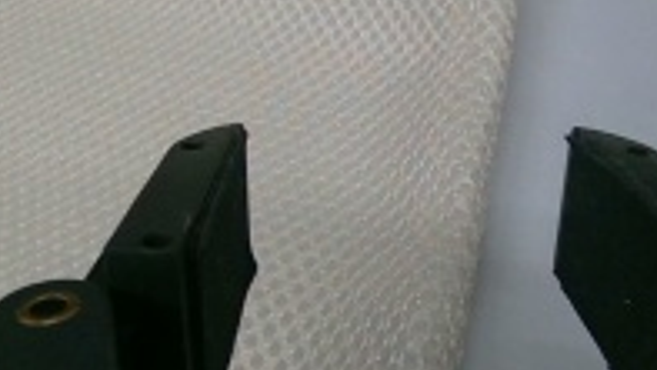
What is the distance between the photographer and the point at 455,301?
0.148m

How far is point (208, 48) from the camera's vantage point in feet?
0.660

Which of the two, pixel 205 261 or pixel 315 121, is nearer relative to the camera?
pixel 205 261

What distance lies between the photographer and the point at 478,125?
0.170m

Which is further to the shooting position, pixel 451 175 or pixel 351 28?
pixel 351 28

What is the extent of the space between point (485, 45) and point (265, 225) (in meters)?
0.072

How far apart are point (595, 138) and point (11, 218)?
0.138 m

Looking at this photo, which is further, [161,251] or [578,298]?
[578,298]

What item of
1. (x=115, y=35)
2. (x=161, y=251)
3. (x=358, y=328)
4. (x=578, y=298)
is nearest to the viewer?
(x=161, y=251)

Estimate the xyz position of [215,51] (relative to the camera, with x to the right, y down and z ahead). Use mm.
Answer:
(-31, -37, 200)

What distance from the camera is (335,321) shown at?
151 mm

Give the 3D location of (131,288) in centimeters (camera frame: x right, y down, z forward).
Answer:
(-2.0, 1.0, 7.3)

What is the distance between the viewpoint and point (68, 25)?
0.703 feet

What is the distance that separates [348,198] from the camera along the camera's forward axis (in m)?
0.167

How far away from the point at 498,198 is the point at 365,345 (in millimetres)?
46

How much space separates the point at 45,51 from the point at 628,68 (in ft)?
0.525

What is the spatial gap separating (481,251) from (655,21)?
0.273ft

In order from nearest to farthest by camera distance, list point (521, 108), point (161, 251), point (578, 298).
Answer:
point (161, 251), point (578, 298), point (521, 108)

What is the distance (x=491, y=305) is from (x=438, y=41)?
0.074 meters

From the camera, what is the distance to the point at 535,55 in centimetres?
18.5

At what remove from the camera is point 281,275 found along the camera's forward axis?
0.519ft

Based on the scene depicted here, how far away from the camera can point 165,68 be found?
0.199m

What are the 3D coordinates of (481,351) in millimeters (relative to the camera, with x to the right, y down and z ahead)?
(30, 33, 144)
